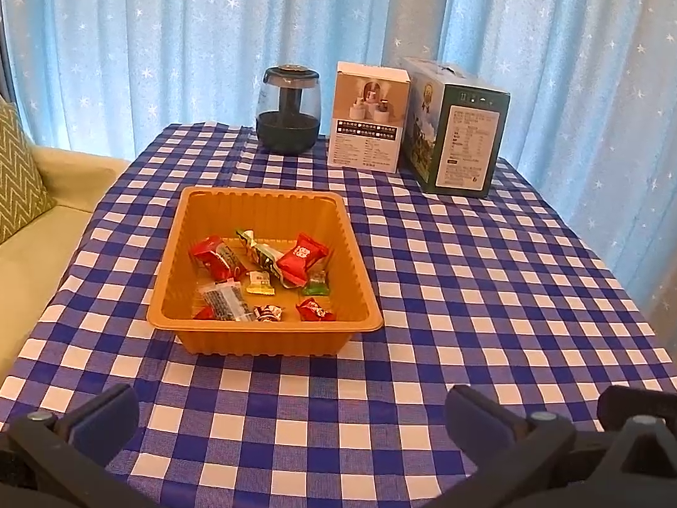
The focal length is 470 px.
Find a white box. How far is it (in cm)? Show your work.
Location: (369, 96)
Endpoints: (332, 112), (405, 122)
Size in the image = √((405 - 332)² + (122 - 112)²) = 74 px
Physical size ≈ 13.5 cm
Distance from the camera = focal length × physical size / size in the image = 470 × 13.5 / 74 = 85.7 cm
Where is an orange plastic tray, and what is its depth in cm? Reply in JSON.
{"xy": [275, 215], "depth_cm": 63.0}
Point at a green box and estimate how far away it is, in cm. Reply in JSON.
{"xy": [456, 118], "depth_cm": 72.4}
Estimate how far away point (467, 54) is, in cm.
96.5
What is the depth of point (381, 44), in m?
1.025
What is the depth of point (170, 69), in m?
1.179
